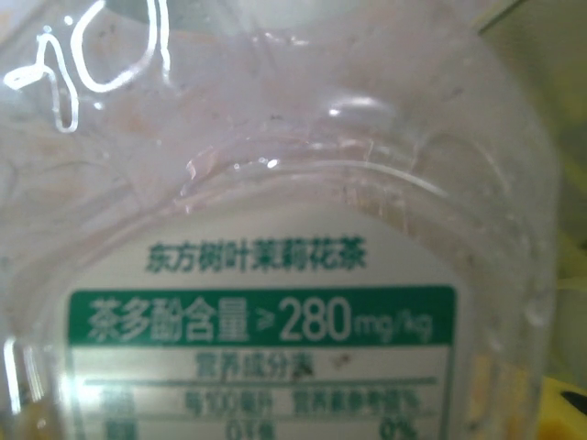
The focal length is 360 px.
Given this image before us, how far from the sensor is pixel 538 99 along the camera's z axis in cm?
24.6

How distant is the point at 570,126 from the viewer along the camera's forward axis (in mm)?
260

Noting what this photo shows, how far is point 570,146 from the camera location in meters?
0.270

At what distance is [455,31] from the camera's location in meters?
0.221

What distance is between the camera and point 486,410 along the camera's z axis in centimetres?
5.8

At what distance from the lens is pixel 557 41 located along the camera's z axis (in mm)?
217

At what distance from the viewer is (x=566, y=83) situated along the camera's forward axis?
0.779ft

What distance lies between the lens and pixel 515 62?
0.229 meters

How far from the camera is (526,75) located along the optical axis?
0.769 feet
